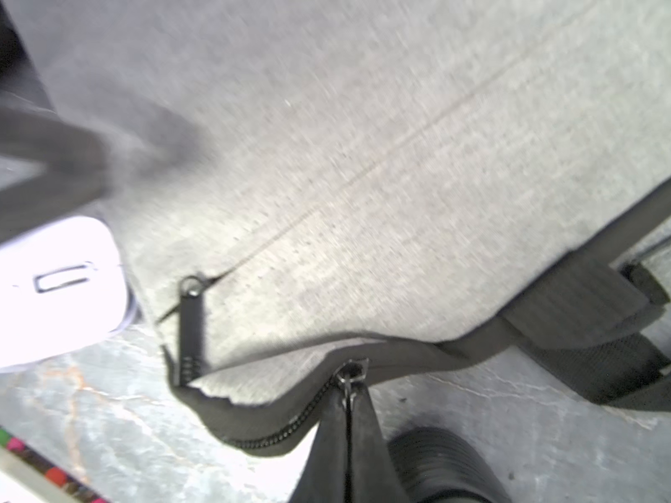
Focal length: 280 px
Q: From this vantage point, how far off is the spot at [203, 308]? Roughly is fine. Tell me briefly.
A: About 5in from the camera.
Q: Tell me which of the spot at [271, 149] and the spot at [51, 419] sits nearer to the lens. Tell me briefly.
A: The spot at [271, 149], by the look of it.
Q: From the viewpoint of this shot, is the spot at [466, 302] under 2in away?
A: no
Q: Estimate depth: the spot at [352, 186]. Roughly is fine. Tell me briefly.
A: Around 5in.
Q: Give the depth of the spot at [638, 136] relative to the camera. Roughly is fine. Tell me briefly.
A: Around 4in.
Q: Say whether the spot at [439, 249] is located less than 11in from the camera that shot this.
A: yes
